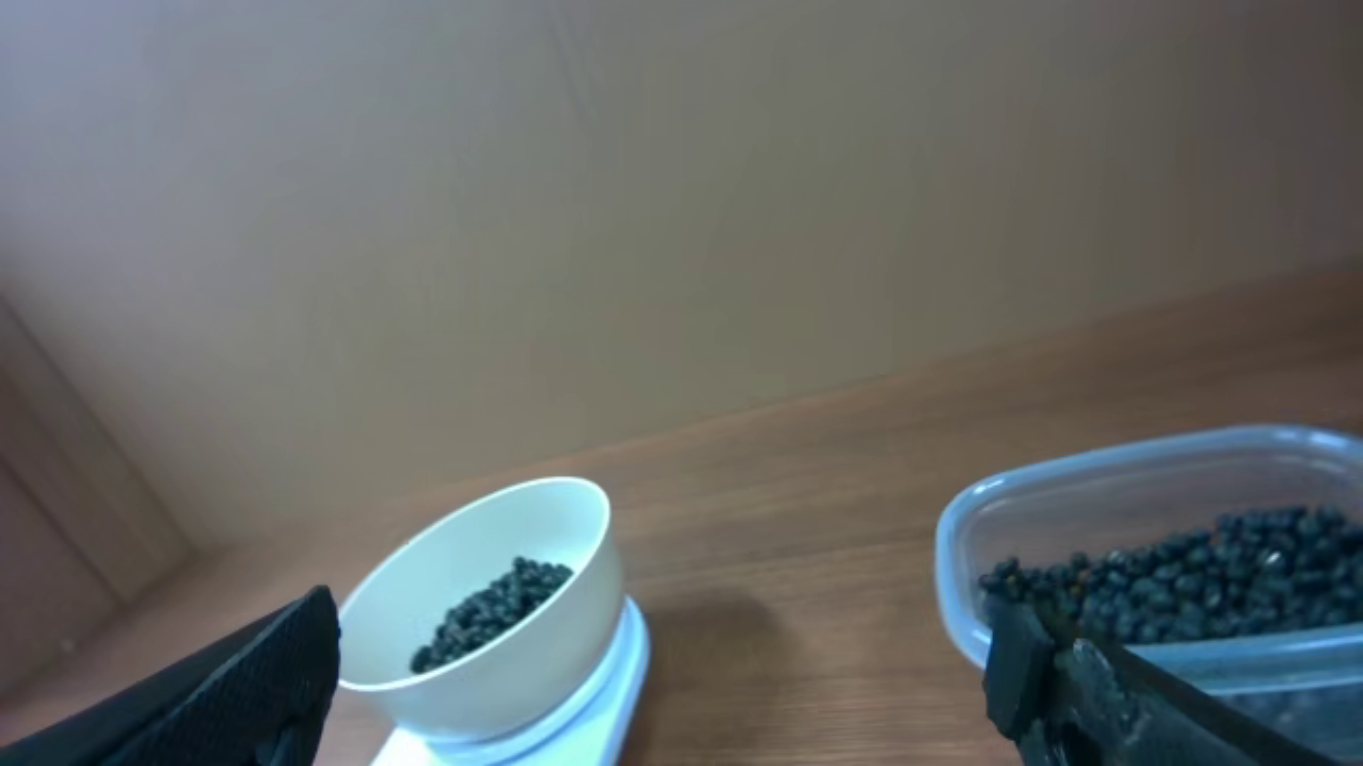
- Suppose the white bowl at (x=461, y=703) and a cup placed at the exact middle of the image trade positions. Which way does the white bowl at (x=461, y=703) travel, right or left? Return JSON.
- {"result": "right"}
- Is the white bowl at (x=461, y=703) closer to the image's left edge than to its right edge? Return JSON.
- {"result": "yes"}
